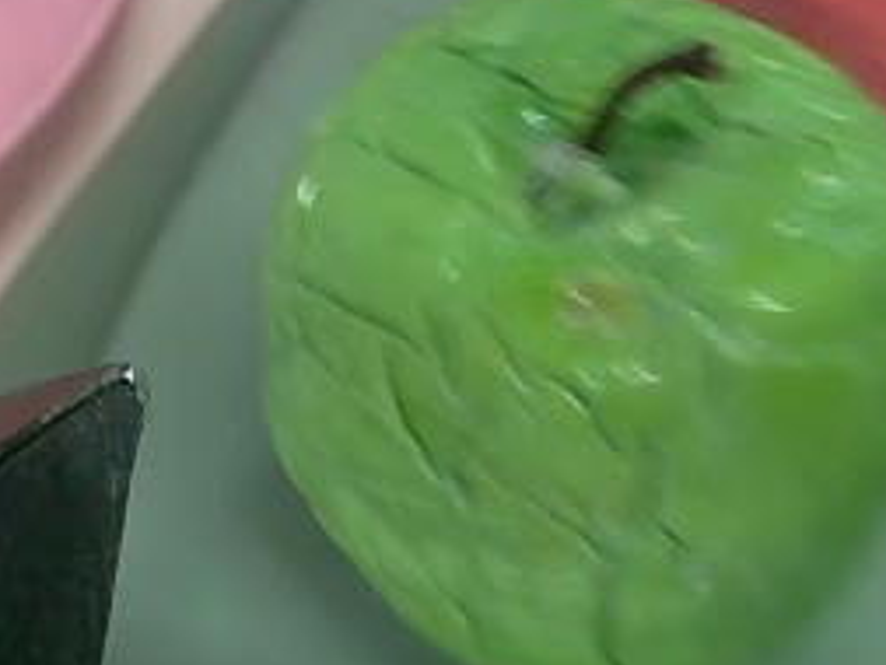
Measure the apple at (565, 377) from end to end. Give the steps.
True span ≈ 7.0 cm
Opposite edges: (411, 621), (783, 37)
Span in the image = √((783 - 411)² + (621 - 37)²) = 692 px
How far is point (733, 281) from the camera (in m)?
0.121
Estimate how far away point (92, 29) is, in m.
0.220
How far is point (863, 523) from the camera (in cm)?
13.1
